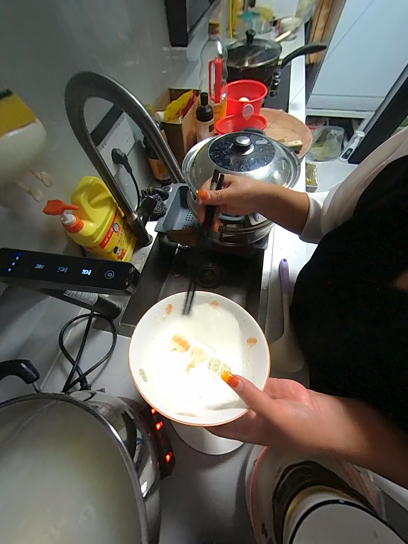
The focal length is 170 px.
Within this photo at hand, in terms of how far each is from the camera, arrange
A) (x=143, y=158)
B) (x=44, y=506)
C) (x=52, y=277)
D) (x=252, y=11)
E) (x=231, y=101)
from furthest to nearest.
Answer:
1. (x=252, y=11)
2. (x=231, y=101)
3. (x=143, y=158)
4. (x=44, y=506)
5. (x=52, y=277)

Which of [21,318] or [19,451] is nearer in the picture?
[19,451]

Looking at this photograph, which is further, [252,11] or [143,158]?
[252,11]

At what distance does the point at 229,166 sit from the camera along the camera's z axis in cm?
39.3

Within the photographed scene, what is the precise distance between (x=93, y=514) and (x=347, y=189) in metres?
0.594

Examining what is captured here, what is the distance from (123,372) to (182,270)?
53.9 cm

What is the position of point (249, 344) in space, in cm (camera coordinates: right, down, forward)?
(7.0, 11.1, 26.2)

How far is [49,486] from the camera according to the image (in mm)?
248

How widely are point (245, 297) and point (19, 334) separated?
0.650 meters

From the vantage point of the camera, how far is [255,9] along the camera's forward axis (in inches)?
62.95

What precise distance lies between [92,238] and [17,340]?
0.963 feet

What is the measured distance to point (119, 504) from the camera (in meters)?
0.237

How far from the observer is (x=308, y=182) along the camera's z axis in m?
0.910

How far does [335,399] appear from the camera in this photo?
0.668 ft

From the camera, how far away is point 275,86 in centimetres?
105.6

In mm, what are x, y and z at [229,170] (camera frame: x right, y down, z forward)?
(58, -232, 390)

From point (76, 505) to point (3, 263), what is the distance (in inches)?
13.66

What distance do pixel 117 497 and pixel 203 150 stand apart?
695 millimetres

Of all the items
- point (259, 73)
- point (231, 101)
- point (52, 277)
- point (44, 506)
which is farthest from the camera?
point (259, 73)

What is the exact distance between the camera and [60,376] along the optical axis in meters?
0.412

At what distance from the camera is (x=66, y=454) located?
0.265 m

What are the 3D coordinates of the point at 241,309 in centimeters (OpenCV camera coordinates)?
(6.3, 6.4, 28.9)

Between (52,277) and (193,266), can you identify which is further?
(193,266)
